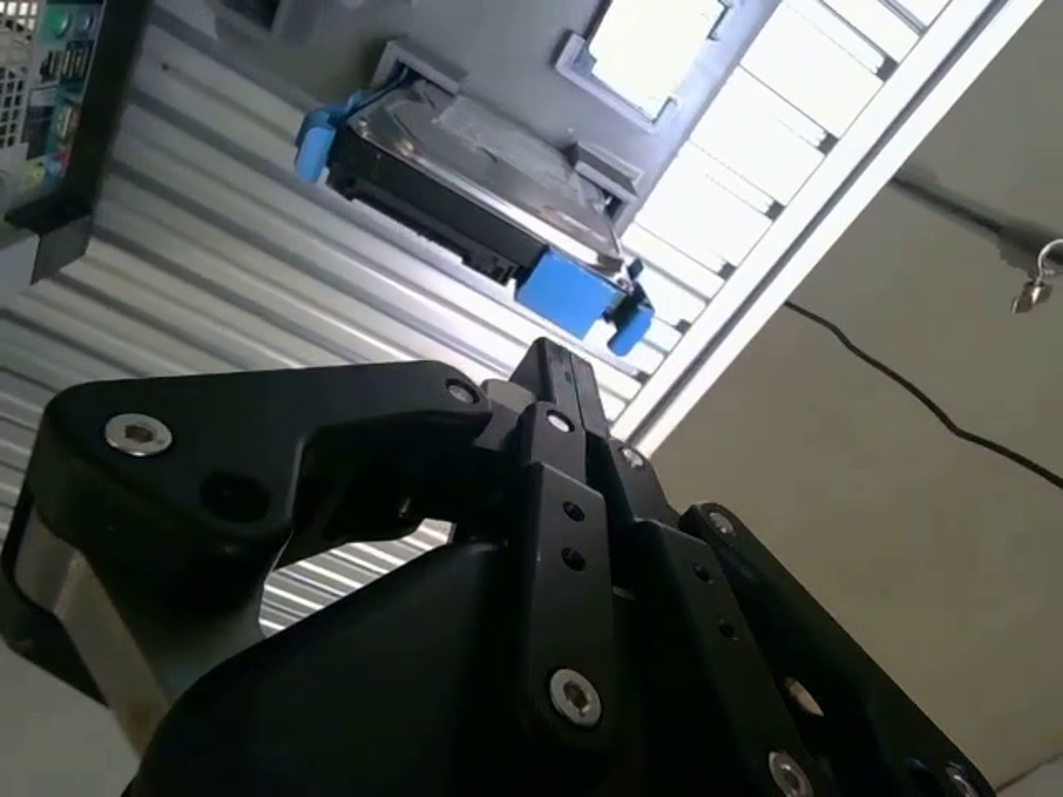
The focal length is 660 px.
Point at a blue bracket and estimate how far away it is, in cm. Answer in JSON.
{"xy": [562, 291], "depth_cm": 20.4}
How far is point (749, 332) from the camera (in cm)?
38.3
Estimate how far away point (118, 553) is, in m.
0.067
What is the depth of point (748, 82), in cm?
31.4
